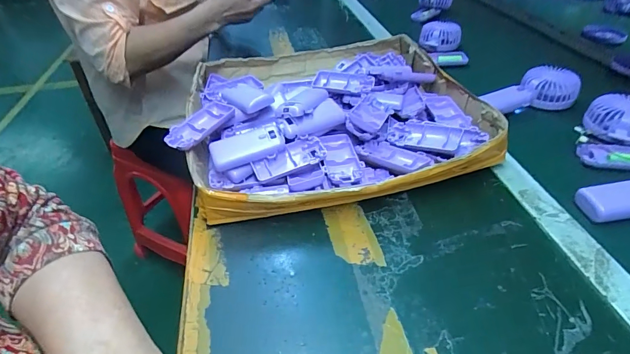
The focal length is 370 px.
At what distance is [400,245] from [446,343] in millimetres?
113

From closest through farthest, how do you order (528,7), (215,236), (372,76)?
(215,236), (372,76), (528,7)

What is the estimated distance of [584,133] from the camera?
521 mm

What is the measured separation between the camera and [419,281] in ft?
1.232

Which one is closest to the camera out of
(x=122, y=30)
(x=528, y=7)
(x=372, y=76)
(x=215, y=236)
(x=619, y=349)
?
(x=619, y=349)

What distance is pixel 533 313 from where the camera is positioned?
349 millimetres

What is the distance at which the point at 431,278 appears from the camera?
14.90 inches

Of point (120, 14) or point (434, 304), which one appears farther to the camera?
point (120, 14)

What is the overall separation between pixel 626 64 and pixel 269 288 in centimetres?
85.0

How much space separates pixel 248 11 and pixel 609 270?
740mm

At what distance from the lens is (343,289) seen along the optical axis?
0.369m

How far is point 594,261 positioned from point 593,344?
0.096 m

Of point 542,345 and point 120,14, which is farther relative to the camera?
point 120,14

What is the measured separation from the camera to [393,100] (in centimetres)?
58.3

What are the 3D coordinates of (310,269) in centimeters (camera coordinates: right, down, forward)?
(-0.5, 9.7, 39.0)

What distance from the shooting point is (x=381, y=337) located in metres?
0.331

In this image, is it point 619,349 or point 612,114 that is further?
point 612,114

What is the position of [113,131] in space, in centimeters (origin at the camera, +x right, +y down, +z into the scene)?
(-52.3, -11.9, 96.0)

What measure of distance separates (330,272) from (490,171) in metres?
0.267

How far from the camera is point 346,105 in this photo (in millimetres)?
607

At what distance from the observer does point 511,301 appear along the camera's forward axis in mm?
358

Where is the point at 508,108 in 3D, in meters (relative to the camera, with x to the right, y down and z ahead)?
(0.332, -0.117, 0.635)

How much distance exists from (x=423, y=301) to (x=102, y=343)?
27.1cm
